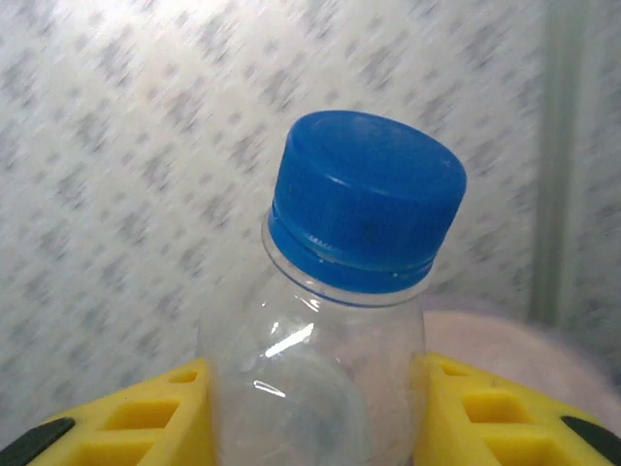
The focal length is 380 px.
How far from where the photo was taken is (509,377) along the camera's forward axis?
41.1 cm

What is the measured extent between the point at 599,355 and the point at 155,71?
645mm

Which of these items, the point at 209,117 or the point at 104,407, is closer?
the point at 104,407

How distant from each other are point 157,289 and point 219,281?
0.092 meters

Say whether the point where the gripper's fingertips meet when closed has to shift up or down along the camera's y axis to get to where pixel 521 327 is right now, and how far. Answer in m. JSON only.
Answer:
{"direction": "down", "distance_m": 0.059}

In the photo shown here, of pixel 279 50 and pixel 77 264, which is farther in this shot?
pixel 77 264

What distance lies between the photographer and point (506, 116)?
0.454 m

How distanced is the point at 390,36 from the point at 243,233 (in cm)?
29.8

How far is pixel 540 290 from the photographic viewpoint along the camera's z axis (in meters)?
0.543

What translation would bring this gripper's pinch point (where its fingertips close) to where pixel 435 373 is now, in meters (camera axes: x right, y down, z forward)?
(0.024, -0.006, -0.015)

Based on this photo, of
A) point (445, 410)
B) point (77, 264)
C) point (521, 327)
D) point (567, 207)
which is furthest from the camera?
point (77, 264)

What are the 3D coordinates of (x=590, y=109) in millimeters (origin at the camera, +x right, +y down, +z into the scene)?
(304, -136, 409)

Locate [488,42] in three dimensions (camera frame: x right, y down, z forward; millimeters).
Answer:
(197, -214, 419)

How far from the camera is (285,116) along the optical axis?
1.467ft

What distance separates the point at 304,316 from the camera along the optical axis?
0.082m

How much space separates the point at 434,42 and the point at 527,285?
374mm

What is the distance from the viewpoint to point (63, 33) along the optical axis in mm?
403

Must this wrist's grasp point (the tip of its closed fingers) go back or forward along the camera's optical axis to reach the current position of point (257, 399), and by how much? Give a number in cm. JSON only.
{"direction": "back", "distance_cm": 1.9}

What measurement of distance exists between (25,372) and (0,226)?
10.31 inches

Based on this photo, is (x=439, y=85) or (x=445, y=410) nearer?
(x=445, y=410)

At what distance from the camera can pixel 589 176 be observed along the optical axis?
0.434 m

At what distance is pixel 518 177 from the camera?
19.22 inches

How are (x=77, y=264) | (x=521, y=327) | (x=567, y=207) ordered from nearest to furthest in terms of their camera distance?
(x=521, y=327), (x=567, y=207), (x=77, y=264)

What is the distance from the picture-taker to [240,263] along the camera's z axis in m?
0.531

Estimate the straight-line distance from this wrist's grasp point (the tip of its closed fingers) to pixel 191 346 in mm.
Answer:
552

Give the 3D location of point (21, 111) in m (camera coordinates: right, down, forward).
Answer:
(-0.337, -0.142, 0.435)

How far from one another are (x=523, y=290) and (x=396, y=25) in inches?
16.38
